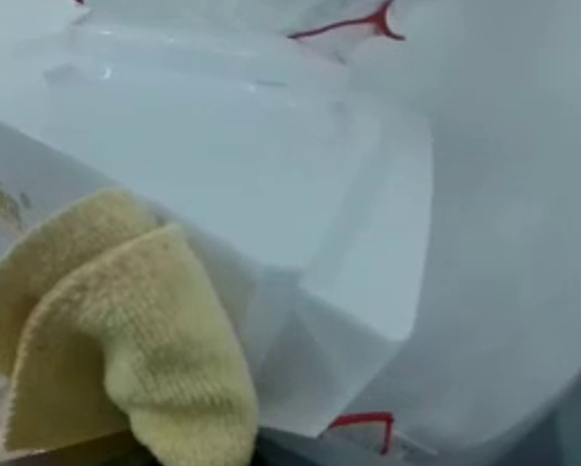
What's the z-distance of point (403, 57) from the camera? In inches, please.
11.1 inches.
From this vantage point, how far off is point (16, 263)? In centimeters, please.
7.1 centimeters.
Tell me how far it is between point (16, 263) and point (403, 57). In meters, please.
0.312 meters.
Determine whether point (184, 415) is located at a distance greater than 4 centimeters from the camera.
Yep.
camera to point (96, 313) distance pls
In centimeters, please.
7.2 centimeters.
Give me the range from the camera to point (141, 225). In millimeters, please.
84 millimeters.
